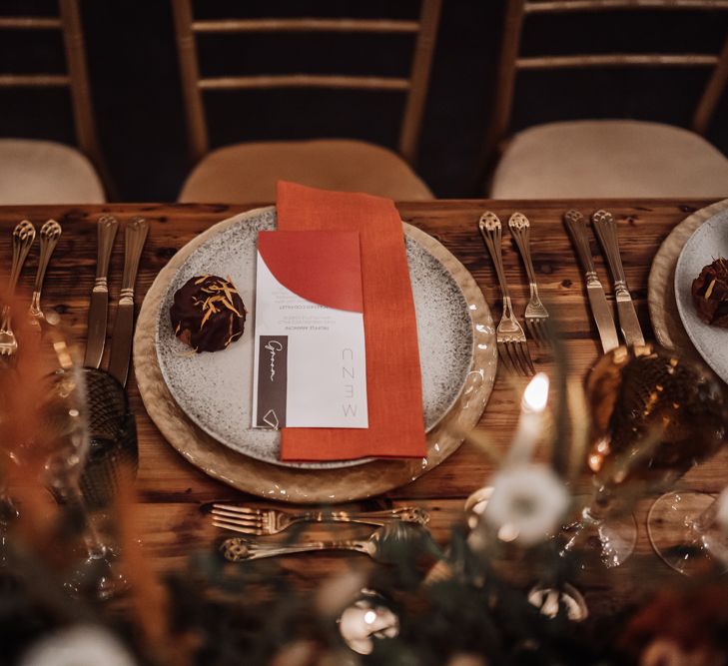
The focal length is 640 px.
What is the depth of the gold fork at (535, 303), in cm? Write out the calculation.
Edge pixels: (515, 211), (542, 342)
Actual size across the view ~ 17.0 cm
Size in pixels = sqrt((542 - 515)**2 + (342 - 211)**2) = 134 px
Depth = focal length * actual size / size in pixels = 640 * 17.0 / 134 = 81.2 cm
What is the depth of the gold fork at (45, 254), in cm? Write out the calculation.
Edge pixels: (54, 220), (34, 324)
Actual size across the view ~ 13.3 cm
Size in pixels = sqrt((54 - 34)**2 + (324 - 220)**2) = 106 px
Depth = focal length * actual size / size in pixels = 640 * 13.3 / 106 = 80.3 cm
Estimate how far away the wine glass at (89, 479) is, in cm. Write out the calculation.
Edge pixels: (104, 370), (98, 596)
Actual size across the view ~ 20.2 cm
Size in pixels = sqrt((104 - 98)**2 + (596 - 370)**2) = 226 px
Depth = focal length * actual size / size in pixels = 640 * 20.2 / 226 = 57.2 cm
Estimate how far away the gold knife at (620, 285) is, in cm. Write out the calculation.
Edge pixels: (600, 209), (636, 346)
Actual size across the view ~ 18.1 cm
Size in pixels = sqrt((636 - 600)**2 + (346 - 209)**2) = 142 px
Depth = focal length * actual size / size in pixels = 640 * 18.1 / 142 = 81.6 cm
